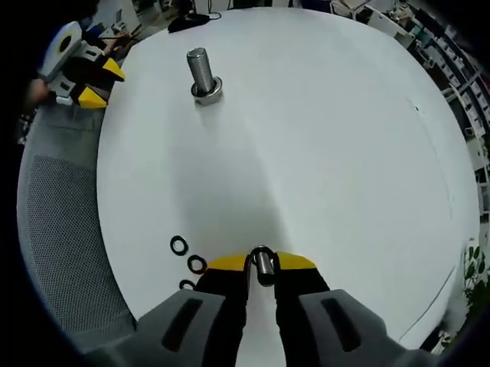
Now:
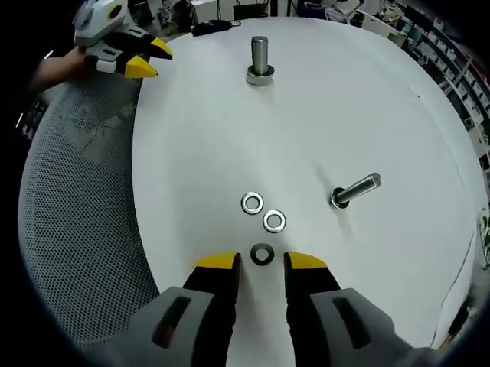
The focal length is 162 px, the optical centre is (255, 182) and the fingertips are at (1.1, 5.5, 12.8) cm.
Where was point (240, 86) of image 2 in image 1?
[186, 106]
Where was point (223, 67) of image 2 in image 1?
[180, 80]
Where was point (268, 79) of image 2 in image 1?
[215, 96]
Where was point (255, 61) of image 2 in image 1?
[197, 79]
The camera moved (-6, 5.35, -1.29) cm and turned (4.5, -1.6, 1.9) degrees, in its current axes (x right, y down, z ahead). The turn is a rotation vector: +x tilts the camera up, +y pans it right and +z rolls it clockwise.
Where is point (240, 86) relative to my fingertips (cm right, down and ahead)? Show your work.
Match in image 1: (186, 106)
Lens distortion: too large to triangulate
Depth: about 18.9 cm
Right of the camera: about -2.0 cm
Down from the camera: about -13.0 cm
Offset = (right, down, depth) - fingertips = (-2.0, -13.0, 18.9) - (1.1, 5.5, 12.8) = (-3.1, -18.5, 6.1) cm
Between the fingers? no
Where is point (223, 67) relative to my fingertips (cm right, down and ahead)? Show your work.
Match in image 1: (180, 80)
Lens distortion: too large to triangulate
Depth: about 21.0 cm
Right of the camera: about -5.1 cm
Down from the camera: about -18.7 cm
Offset = (right, down, depth) - fingertips = (-5.1, -18.7, 21.0) - (1.1, 5.5, 12.8) = (-6.2, -24.2, 8.2) cm
Between the fingers? no
